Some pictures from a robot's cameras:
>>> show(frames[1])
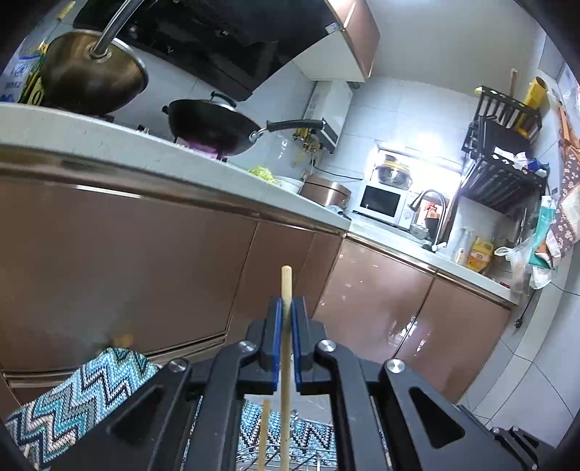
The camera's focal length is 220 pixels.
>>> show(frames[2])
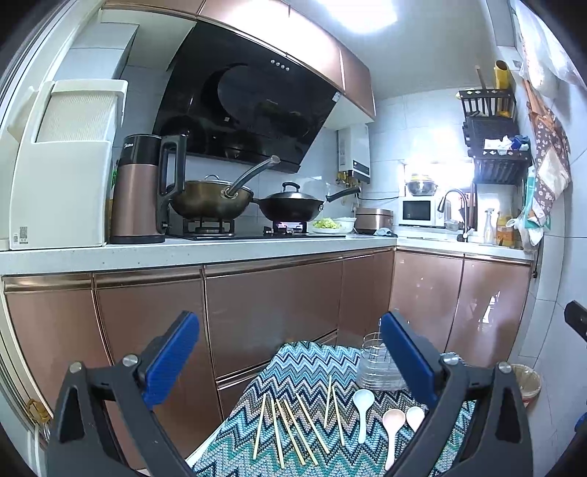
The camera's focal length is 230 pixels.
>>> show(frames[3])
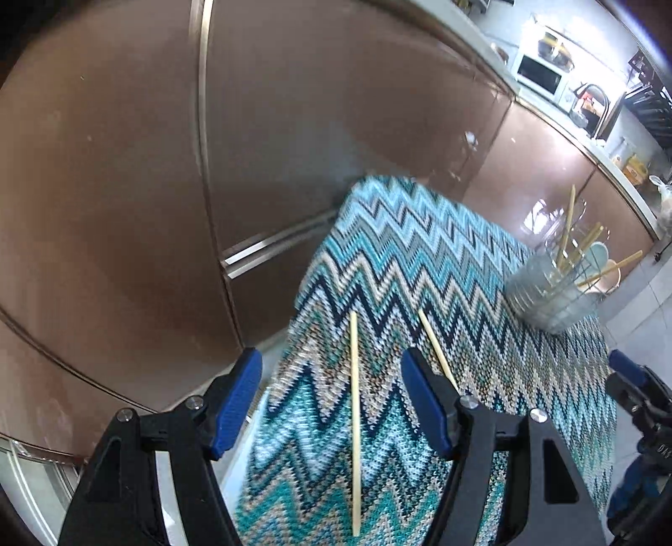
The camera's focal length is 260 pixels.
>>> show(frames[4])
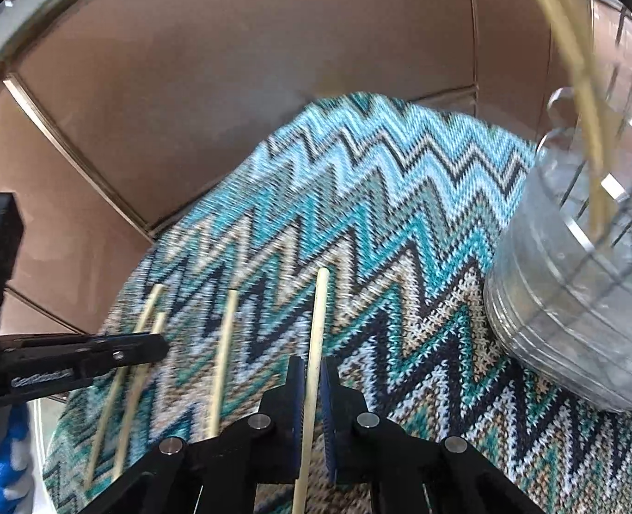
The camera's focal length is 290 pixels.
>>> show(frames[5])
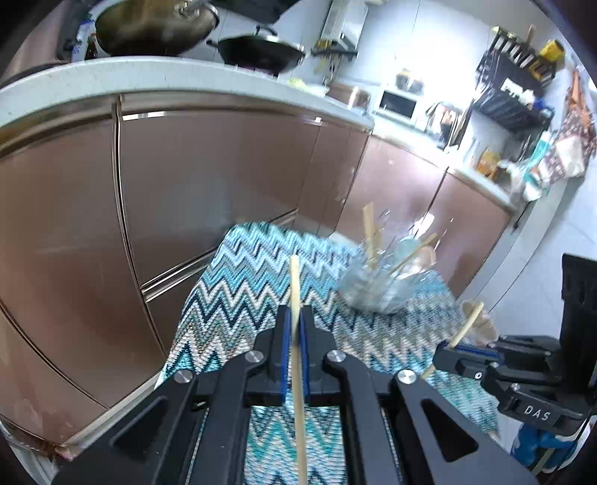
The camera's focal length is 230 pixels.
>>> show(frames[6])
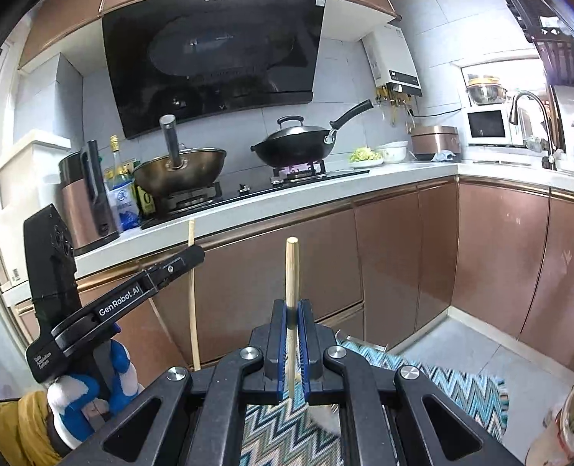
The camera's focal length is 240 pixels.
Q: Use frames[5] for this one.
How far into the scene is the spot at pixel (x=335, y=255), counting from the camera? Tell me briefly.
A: Somewhere near 534 mm.
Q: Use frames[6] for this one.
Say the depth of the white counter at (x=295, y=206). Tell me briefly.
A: Looks like 557 mm.
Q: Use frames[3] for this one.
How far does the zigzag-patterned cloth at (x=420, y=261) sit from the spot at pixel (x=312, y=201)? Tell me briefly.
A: Looks like 167 mm.
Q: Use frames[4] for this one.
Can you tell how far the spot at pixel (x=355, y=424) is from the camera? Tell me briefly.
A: Roughly 70 mm from the viewpoint.
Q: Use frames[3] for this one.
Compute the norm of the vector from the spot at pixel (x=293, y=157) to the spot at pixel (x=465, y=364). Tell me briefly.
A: roughly 285 mm
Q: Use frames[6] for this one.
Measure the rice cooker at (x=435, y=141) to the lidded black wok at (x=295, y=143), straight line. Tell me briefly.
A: Close to 919 mm.
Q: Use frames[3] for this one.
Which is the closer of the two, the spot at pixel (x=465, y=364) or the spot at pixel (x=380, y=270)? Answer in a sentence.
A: The nearer one is the spot at pixel (x=465, y=364).
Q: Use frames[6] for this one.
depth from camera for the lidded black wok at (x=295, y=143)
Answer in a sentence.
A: I'd say 744 mm.
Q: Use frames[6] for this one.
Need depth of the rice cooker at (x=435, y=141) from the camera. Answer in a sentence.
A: The rice cooker at (x=435, y=141) sits about 1088 mm away.
